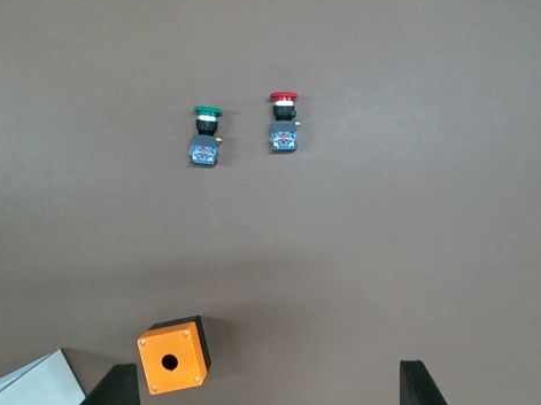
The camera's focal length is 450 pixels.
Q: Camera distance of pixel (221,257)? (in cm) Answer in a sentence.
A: I'd estimate 64.4 centimeters.
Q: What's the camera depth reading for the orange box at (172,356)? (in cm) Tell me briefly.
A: Maybe 60.3 centimeters.
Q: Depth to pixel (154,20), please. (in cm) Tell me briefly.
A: 62.9 centimeters, roughly.
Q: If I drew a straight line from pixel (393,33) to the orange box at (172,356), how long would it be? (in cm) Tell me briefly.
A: Just about 53.4 centimeters.
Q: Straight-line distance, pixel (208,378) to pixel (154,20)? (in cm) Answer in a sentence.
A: I get 51.8 centimeters.
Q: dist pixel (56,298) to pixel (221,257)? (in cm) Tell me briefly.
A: 24.9 centimeters
